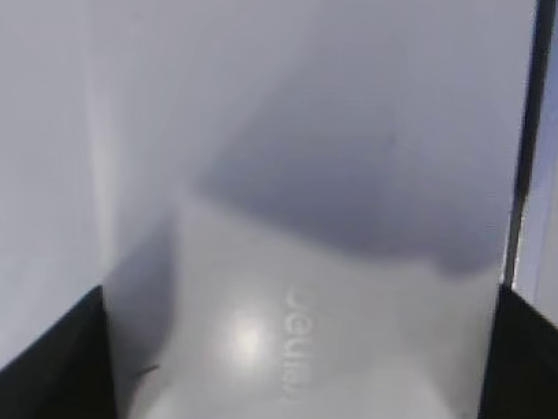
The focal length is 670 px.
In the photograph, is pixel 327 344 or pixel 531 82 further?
pixel 531 82

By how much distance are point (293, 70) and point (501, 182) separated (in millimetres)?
34

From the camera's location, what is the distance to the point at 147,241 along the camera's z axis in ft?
0.322

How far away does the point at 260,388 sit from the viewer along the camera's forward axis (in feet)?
0.355

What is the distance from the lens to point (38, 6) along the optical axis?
0.469 ft

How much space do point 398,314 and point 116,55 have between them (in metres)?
0.055

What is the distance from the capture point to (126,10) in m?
0.086

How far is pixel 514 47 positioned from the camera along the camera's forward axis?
0.087 meters

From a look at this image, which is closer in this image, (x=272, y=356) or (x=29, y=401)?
(x=29, y=401)

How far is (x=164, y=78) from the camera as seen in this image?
8.9cm

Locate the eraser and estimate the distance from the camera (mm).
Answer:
(313, 156), 92 mm

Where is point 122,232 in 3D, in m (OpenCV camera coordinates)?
(-0.023, 0.003, 0.098)

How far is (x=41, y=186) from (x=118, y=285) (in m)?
0.070

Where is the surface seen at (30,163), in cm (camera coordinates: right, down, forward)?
(-5.8, -1.1, 16.0)

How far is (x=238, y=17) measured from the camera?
0.281ft

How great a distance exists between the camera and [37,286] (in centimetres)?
17.5

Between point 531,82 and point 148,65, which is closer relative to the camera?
point 148,65
